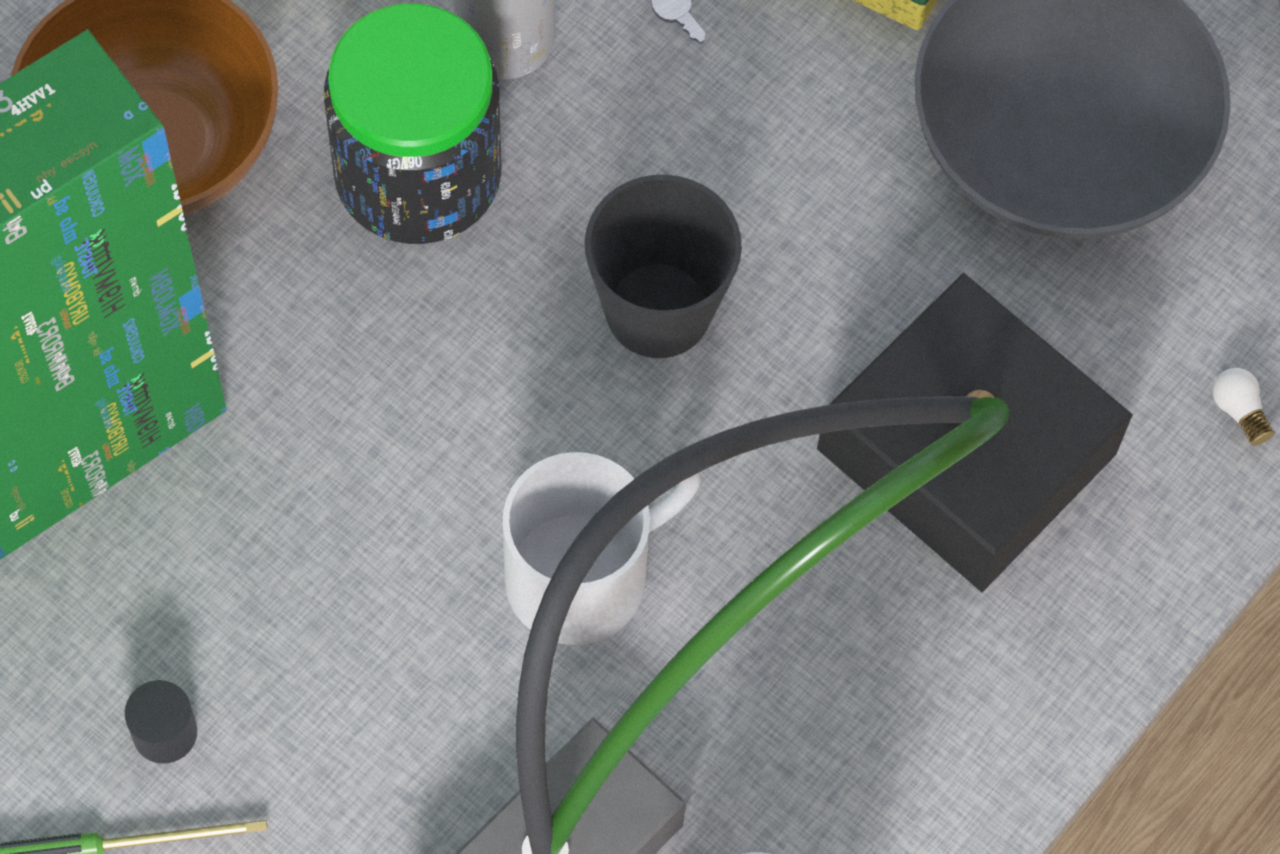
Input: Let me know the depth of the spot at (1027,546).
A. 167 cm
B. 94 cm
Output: A. 167 cm
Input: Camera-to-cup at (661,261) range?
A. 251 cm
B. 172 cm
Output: B. 172 cm
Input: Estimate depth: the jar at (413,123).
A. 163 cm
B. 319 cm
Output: A. 163 cm
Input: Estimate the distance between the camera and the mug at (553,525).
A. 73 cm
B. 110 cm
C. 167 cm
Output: C. 167 cm
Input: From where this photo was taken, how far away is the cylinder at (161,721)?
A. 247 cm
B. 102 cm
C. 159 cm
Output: C. 159 cm
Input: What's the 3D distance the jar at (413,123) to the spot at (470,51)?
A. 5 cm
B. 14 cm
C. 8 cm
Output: A. 5 cm
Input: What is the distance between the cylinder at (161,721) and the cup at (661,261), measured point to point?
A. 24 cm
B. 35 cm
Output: B. 35 cm
